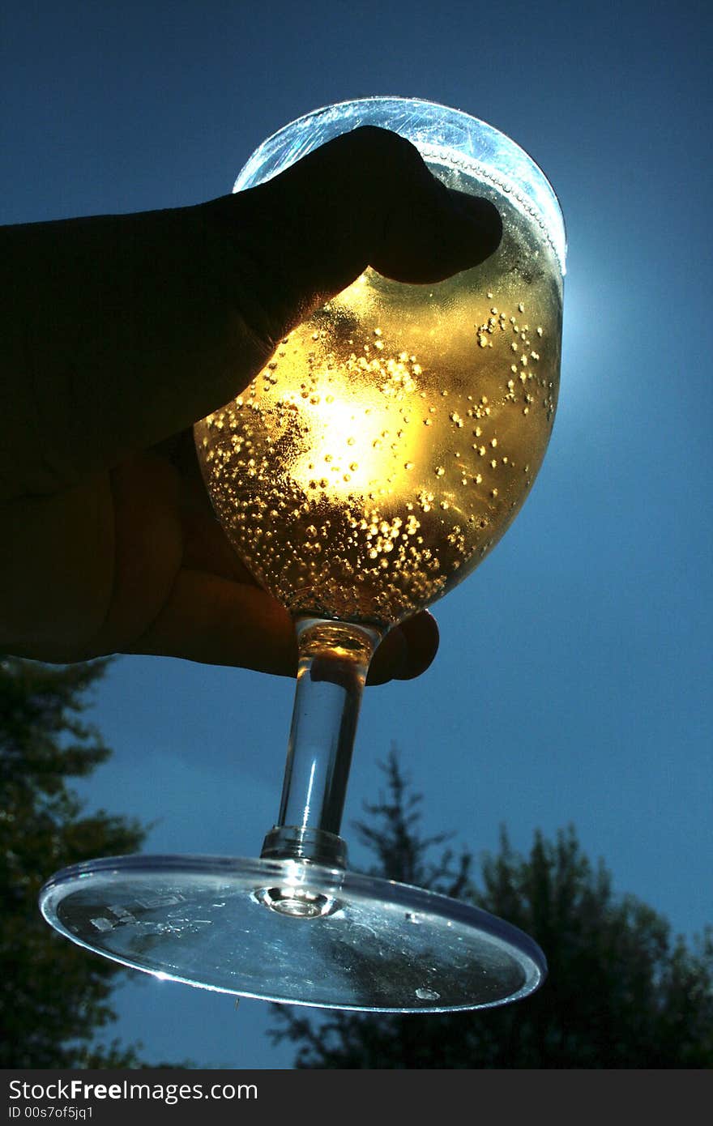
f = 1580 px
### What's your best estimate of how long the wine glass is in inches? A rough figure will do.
5 in

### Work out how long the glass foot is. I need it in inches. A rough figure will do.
3 in

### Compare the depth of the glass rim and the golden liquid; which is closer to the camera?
The golden liquid

